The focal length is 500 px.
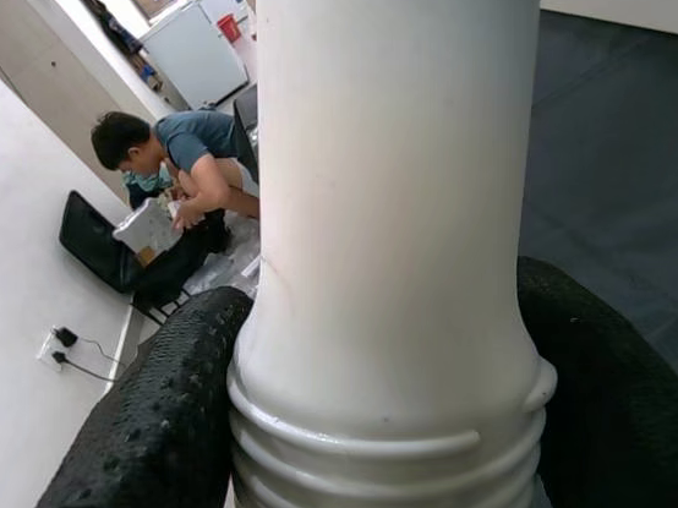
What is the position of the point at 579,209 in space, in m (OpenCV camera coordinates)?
(0.118, -0.022, 0.245)

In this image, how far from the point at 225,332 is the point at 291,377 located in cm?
1.6

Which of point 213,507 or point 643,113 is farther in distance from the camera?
point 643,113

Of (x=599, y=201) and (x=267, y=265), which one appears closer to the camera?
(x=267, y=265)

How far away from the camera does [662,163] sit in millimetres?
236

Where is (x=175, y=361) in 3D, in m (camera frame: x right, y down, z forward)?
(-0.022, 0.014, 0.066)

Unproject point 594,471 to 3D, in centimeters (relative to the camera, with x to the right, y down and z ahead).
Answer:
(3.2, 2.7, 6.2)

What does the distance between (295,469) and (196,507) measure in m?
0.013

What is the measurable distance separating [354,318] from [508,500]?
31mm

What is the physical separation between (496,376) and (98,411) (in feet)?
0.161

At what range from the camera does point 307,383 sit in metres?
0.062

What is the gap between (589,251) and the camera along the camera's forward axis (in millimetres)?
224

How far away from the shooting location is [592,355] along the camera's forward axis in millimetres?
66

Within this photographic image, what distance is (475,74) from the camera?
0.185 feet

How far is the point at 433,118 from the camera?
0.183ft

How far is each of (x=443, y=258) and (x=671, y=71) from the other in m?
0.302

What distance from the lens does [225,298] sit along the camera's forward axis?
8.2 cm

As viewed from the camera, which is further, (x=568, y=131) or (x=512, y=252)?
(x=568, y=131)

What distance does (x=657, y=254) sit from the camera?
0.671ft

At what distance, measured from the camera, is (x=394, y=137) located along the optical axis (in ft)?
0.184
